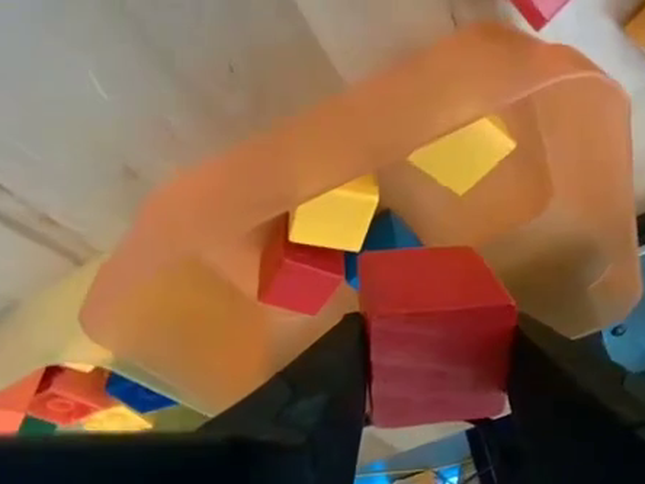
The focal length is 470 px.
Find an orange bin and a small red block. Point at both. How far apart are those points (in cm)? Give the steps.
Orange bin: pixel (318, 138), depth ≈ 16.9 cm
Small red block: pixel (433, 308), depth ≈ 9.3 cm
Offset across the image ≈ 6.3 cm
Depth offset = 16.9 − 9.3 = 7.6 cm
Total distance = √(offset across the image² + depth offset²) = √(6.3² + 7.6²) = 9.9 cm
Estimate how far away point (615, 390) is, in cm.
6.8
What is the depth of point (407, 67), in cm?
17.9
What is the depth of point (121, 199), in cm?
20.2
